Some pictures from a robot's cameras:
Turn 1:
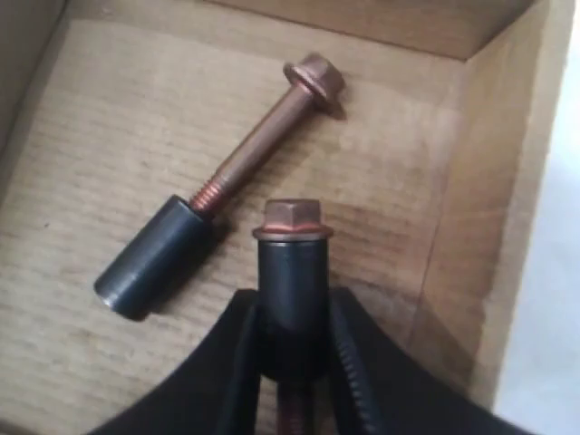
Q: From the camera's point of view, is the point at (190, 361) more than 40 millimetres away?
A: Yep
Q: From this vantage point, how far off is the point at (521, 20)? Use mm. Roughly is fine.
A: 117 millimetres
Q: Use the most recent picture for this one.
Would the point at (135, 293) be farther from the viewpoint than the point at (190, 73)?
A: Nope
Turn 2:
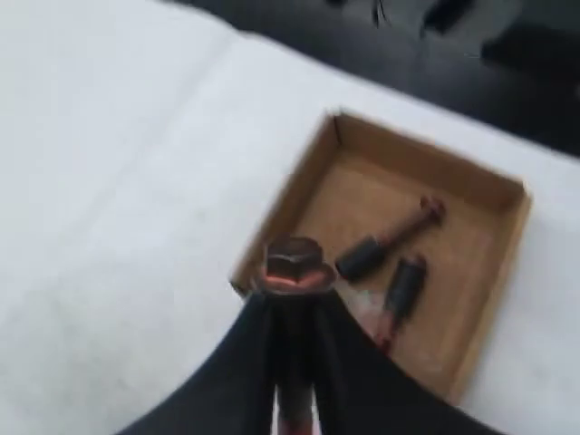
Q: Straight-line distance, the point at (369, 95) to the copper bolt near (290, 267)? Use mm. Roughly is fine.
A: 320 millimetres
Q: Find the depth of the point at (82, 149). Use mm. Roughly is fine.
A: 417 millimetres
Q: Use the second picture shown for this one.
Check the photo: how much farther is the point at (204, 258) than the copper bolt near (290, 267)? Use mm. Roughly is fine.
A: 243 millimetres
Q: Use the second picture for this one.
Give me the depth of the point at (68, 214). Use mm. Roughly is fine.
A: 389 millimetres
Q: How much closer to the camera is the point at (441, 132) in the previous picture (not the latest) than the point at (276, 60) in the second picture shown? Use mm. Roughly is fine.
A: 290 millimetres
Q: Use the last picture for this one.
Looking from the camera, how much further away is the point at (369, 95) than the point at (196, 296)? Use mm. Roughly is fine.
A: 62 millimetres
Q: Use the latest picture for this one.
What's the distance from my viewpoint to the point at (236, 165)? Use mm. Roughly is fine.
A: 390 millimetres
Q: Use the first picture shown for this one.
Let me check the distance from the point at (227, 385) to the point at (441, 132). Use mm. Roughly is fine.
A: 105 millimetres
